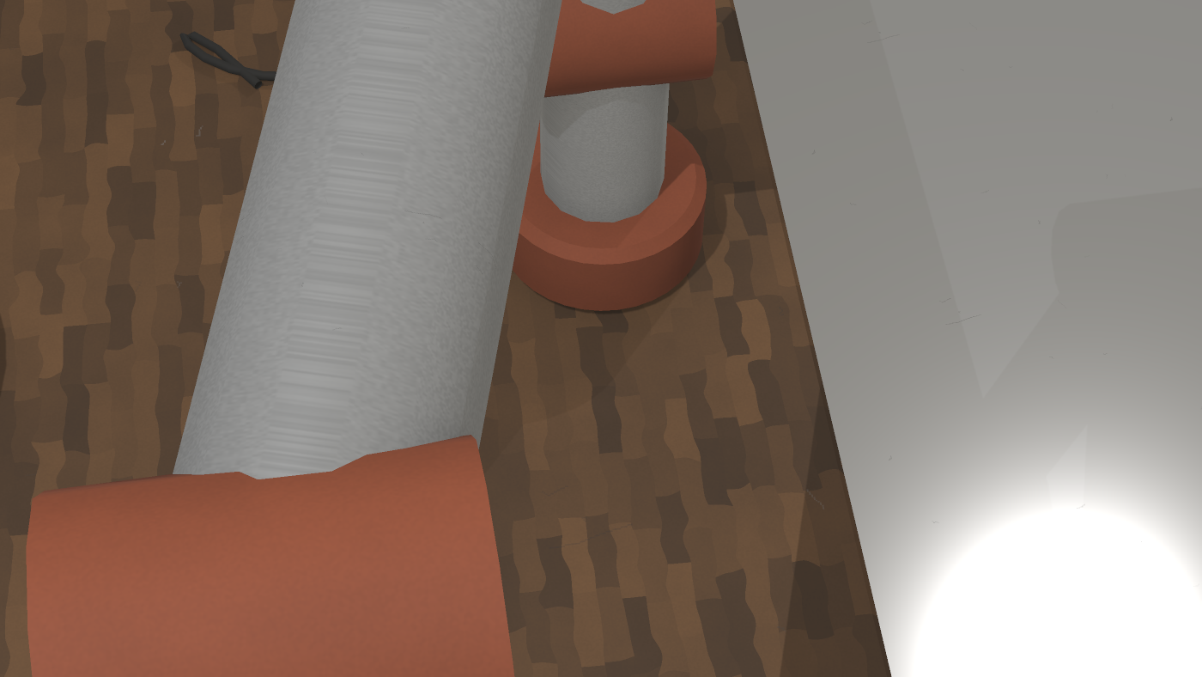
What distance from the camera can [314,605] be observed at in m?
0.301

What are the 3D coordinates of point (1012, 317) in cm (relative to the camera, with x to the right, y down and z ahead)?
(34.4, -1.8, 189.0)

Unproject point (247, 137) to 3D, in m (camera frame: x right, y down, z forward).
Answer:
(-0.136, -0.078, 0.874)

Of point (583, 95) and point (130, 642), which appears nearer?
point (130, 642)

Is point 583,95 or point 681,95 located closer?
point 583,95

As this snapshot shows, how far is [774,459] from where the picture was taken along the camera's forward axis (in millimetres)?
789

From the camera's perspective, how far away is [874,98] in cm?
203.5

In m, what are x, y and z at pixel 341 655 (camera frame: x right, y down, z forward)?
(-0.034, 0.042, 0.300)

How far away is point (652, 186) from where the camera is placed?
0.805 metres

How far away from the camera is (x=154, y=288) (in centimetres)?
83.0

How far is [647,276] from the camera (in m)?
0.811

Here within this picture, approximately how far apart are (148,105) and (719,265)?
0.234 metres

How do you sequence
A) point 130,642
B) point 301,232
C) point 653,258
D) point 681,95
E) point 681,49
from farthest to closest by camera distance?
point 681,95 → point 653,258 → point 681,49 → point 301,232 → point 130,642

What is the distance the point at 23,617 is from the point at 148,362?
0.108 meters

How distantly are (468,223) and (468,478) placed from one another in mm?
50

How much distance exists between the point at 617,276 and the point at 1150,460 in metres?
1.096

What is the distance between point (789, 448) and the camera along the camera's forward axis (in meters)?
0.791

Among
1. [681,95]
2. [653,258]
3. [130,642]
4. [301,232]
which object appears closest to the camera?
[130,642]

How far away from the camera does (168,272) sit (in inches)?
32.83

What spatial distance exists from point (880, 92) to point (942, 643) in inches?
22.10

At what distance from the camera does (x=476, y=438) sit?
1.128 feet

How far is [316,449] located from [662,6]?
42.5 centimetres
